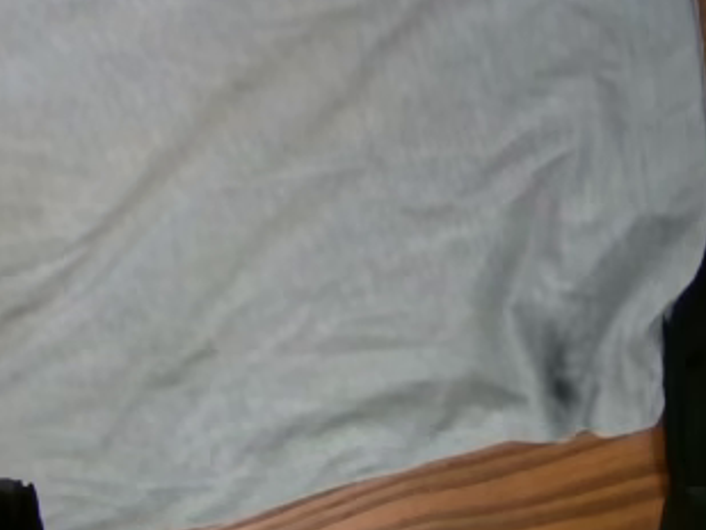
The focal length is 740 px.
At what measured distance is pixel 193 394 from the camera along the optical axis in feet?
1.09

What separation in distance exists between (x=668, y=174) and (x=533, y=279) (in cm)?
6.4

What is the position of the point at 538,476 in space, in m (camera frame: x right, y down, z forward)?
(0.082, 0.093, 0.329)

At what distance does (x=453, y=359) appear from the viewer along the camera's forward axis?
0.31 meters

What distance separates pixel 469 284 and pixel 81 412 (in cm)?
18.8

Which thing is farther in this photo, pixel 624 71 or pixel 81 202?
pixel 81 202

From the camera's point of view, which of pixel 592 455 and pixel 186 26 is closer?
pixel 186 26

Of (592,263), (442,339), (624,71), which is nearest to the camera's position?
(624,71)

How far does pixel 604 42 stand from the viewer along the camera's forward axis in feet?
0.86

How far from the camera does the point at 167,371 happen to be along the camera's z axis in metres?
0.33

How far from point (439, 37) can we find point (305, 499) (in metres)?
0.21

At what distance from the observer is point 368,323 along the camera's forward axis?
0.31 meters

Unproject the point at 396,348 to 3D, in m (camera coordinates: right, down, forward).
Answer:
(0.018, 0.035, 0.313)

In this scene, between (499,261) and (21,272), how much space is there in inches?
8.06

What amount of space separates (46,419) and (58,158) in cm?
12.6

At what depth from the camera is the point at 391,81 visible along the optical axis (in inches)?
10.87

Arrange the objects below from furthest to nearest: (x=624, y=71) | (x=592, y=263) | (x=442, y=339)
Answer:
(x=442, y=339) > (x=592, y=263) > (x=624, y=71)

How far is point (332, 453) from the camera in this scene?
1.090 ft

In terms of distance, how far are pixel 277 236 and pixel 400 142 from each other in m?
0.06

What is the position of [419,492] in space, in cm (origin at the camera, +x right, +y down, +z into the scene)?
(3.0, 10.3, 33.9)

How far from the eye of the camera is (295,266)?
0.31 metres

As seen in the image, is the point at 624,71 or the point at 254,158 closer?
the point at 624,71

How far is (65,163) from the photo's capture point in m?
0.30
